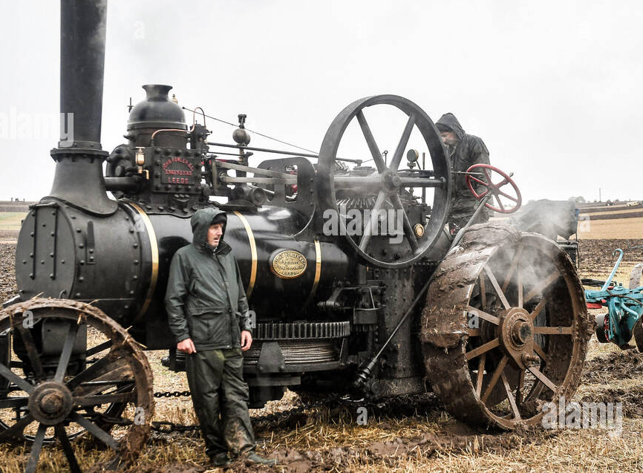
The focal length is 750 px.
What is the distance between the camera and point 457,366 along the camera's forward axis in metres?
6.11

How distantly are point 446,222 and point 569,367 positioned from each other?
1805mm

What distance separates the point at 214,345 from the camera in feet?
17.3

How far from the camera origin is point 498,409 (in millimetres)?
6956

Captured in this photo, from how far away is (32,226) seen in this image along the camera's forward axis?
17.5ft

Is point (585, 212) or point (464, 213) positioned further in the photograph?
point (585, 212)

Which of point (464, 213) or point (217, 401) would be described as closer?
point (217, 401)

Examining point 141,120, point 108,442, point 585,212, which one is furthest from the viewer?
point 585,212

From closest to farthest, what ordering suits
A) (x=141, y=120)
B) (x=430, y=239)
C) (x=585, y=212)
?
1. (x=141, y=120)
2. (x=430, y=239)
3. (x=585, y=212)

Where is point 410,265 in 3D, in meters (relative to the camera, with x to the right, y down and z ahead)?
(0.81, 0.26, 6.74)

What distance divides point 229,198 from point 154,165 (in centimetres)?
71

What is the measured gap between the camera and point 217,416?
541cm

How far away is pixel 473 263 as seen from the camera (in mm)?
6333

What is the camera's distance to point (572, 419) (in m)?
6.80

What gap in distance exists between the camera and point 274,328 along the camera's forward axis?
5.96 m

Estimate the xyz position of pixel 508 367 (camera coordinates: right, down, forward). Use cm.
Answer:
(182, 128, 720)

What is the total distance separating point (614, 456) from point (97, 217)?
13.8ft

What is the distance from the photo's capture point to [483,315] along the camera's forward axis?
638cm

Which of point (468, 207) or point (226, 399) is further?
point (468, 207)

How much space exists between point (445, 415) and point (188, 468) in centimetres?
286

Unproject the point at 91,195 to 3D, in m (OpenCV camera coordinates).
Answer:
(-1.59, -0.28, 5.33)

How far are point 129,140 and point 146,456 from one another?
94.2 inches

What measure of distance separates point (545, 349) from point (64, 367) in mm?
4600
